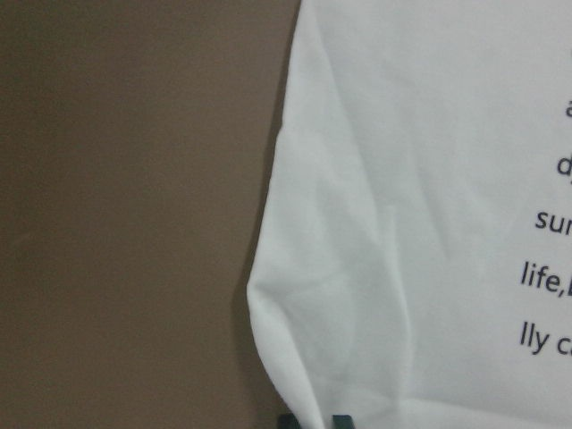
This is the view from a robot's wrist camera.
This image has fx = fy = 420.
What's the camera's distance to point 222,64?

152 millimetres

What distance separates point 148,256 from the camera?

150 millimetres

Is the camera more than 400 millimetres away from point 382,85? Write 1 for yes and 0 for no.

0

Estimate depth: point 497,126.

159 millimetres

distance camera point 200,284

152 millimetres

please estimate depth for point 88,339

149 millimetres

